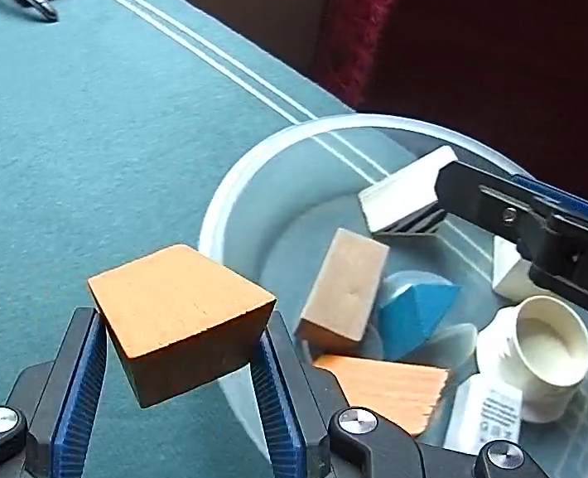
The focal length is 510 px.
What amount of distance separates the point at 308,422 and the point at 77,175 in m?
0.204

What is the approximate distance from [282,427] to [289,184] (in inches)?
7.23

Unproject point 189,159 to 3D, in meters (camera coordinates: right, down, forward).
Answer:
(-0.056, -0.043, 0.269)

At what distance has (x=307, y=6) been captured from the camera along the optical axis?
2.582 feet

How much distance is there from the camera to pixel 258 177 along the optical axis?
231mm

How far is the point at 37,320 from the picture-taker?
188 millimetres

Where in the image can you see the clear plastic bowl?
(261, 168)

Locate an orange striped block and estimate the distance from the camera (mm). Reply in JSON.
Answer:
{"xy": [385, 388], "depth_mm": 181}

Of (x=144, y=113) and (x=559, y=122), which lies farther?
(x=559, y=122)

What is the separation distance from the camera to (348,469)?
78 millimetres

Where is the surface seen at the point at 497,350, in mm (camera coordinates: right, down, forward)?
(99, 54, 227)

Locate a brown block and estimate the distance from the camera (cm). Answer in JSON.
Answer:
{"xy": [344, 296], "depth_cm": 21.7}

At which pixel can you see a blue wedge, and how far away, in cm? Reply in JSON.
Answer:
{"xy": [414, 305], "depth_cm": 20.7}

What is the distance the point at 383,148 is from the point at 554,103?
51.1 centimetres

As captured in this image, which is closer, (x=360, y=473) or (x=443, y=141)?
(x=360, y=473)

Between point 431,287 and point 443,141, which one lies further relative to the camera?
point 443,141

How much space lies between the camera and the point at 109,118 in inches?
10.83

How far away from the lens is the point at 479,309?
254 mm

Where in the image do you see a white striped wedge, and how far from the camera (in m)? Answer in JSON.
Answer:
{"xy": [406, 197], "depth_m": 0.265}

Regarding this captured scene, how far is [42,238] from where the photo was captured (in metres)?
0.213

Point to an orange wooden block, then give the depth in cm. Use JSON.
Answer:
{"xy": [180, 330], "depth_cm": 9.6}

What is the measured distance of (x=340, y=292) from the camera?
0.219 m
